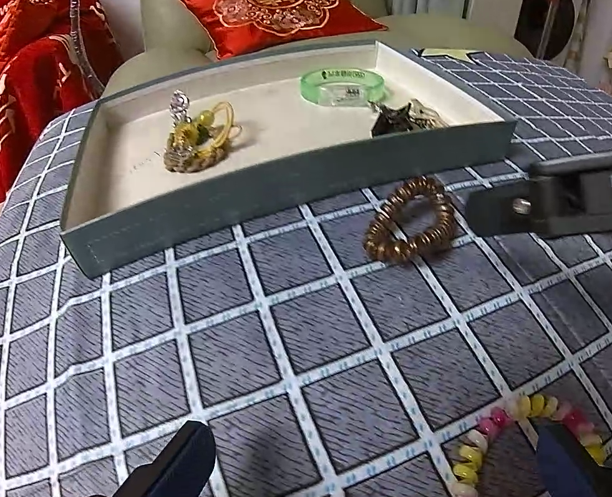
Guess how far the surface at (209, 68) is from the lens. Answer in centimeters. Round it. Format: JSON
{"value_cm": 34}

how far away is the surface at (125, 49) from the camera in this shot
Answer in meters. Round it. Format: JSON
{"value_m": 1.33}

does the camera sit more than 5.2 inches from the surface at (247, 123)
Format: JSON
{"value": true}

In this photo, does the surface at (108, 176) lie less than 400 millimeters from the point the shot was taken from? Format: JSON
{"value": true}

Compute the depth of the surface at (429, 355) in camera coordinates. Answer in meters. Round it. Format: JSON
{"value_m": 0.15}

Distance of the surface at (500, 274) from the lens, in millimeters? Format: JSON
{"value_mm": 177}

